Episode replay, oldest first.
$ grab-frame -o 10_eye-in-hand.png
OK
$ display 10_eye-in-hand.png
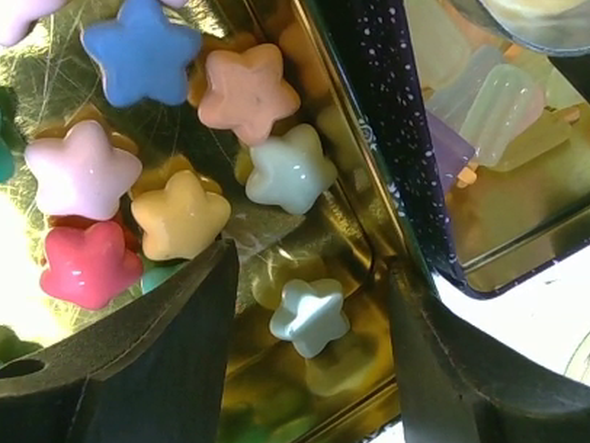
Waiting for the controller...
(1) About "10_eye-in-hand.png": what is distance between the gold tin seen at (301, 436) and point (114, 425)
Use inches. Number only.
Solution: 3.3
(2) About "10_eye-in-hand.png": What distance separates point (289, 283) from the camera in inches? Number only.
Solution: 6.5
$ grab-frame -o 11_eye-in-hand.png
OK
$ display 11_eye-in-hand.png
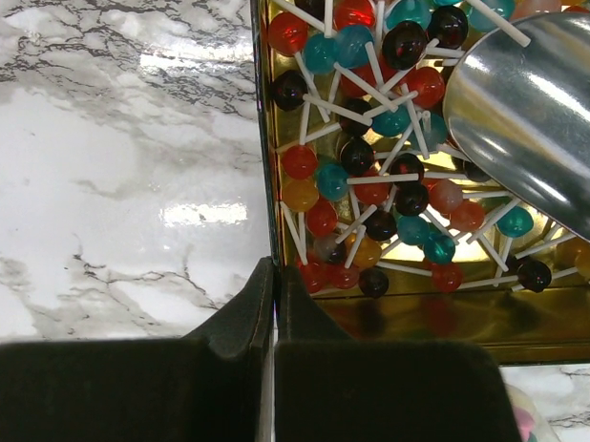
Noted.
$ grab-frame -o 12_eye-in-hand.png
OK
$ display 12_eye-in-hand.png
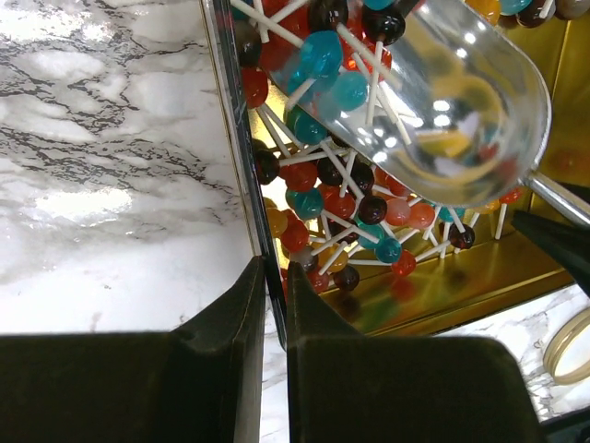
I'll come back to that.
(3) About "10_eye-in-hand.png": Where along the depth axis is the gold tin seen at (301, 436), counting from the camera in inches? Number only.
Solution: 5.8
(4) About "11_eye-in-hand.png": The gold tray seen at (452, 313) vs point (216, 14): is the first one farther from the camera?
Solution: yes
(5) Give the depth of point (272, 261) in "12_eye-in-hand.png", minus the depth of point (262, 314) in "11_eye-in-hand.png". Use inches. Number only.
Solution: 1.5
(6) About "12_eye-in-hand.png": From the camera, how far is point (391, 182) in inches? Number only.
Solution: 6.7
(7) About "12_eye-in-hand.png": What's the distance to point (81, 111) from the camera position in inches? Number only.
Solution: 5.2
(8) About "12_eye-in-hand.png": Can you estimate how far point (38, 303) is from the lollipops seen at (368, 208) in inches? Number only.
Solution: 6.1
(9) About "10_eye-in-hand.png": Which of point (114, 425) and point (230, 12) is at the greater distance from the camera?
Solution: point (230, 12)
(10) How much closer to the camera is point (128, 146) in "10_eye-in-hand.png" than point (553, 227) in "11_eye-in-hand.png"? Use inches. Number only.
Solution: 1.4
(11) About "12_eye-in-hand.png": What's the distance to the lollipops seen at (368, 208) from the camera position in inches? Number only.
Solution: 6.6
